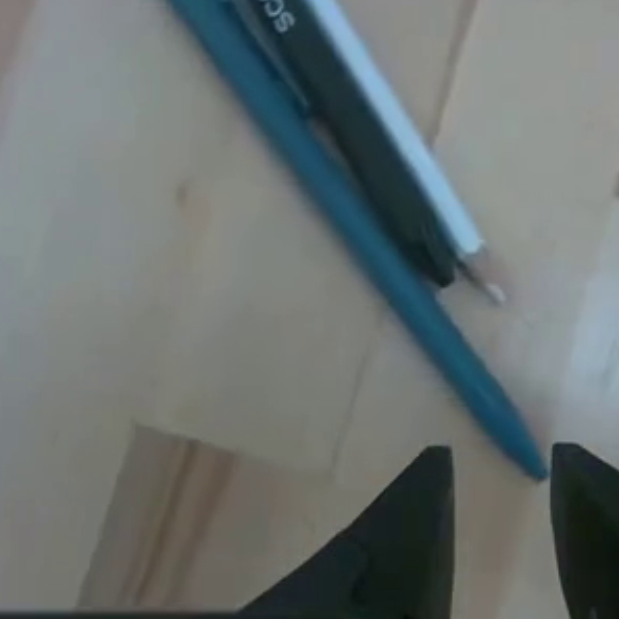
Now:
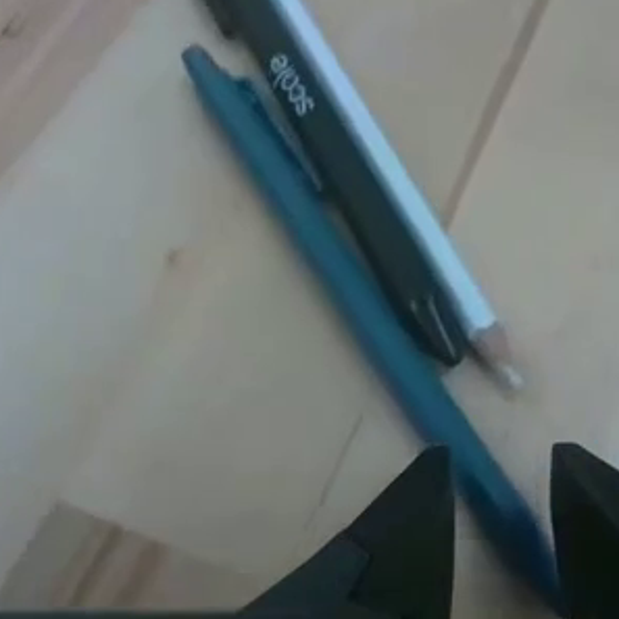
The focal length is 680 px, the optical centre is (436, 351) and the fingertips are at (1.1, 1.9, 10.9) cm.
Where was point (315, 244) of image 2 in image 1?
[307, 167]
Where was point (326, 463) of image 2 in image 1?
[347, 376]
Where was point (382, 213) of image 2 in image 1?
[372, 139]
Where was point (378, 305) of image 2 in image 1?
[373, 227]
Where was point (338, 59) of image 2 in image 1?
out of view
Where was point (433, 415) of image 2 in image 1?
[431, 330]
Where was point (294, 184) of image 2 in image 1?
[277, 99]
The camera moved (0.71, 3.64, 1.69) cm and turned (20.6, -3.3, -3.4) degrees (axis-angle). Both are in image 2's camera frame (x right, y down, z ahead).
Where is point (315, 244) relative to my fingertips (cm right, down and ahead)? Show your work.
Match in image 1: (307, 167)
Lens distortion: small
Corrected for the turn = (307, 167) rotated by (-20.6, 3.3, 3.4) degrees = (355, 411)
Disparity in y = 411 - 244 = 167 px
Pixels from centre = 411 - 351 = 60 px
Depth = (focal length * move down - pixels from centre * move ahead) / disparity = (680 * 3.64 - 60 * 1.69) / 167 = (2475.2 - 101.4) / 167 = 2373.8 / 167 = 14.2 cm
Right of the camera = (x - centre x) * depth / focal length = (315 - 436) * 14.2 / 680 = -2.5 cm
Down from the camera = (y - centre y) * depth / focal length = (244 - 351) * 14.2 / 680 = -2.2 cm
Offset = (right, down, depth) - fingertips = (-2.5, -2.2, 14.2) - (1.1, 1.9, 10.9) = (-3.6, -4.1, 3.3) cm
Between the fingers? no
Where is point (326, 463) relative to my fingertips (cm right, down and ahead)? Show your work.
Match in image 1: (347, 376)
Lens distortion: small
Corrected for the turn = (347, 376) rotated by (-20.6, 3.3, 3.4) degrees = (372, 630)
Disparity in y = 630 - 463 = 167 px
Pixels from centre = 630 - 351 = 279 px
Depth = (focal length * move down - pixels from centre * move ahead) / disparity = (680 * 3.64 - 279 * 1.69) / 167 = (2475.2 - 471.51) / 167 = 2003.69 / 167 = 12.0 cm
Right of the camera = (x - centre x) * depth / focal length = (326 - 436) * 12.0 / 680 = -1.9 cm
Down from the camera = (y - centre y) * depth / focal length = (463 - 351) * 12.0 / 680 = 2.0 cm
Offset = (right, down, depth) - fingertips = (-1.9, 2.0, 12.0) - (1.1, 1.9, 10.9) = (-3.0, 0.1, 1.1) cm
Between the fingers? maybe
